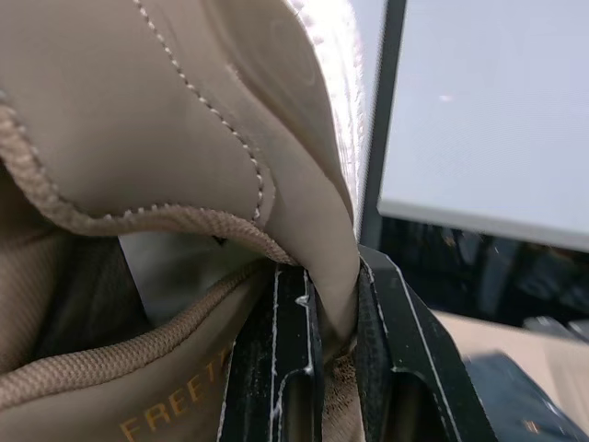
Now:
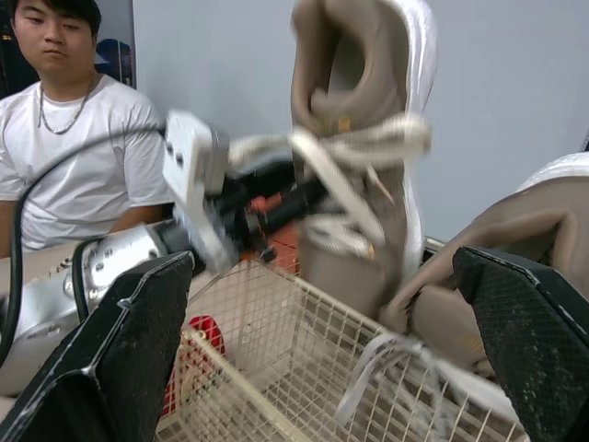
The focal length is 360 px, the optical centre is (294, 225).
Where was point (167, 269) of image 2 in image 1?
on the gripper
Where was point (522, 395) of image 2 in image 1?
on the gripper
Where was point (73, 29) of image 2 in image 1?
out of view
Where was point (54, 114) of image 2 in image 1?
out of view
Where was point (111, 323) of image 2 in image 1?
on the gripper
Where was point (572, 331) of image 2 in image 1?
on the gripper
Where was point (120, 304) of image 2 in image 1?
on the gripper
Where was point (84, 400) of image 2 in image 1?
on the gripper
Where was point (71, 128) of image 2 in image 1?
out of view
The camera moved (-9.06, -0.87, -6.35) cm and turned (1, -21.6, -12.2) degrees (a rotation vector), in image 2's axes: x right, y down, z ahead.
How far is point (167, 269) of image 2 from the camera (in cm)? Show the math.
Same point in image 1: it moves with the camera, so can't triangulate
Depth ≈ 8.4 cm
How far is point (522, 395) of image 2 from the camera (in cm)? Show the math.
Same point in image 1: it moves with the camera, so can't triangulate
Depth ≈ 7.3 cm
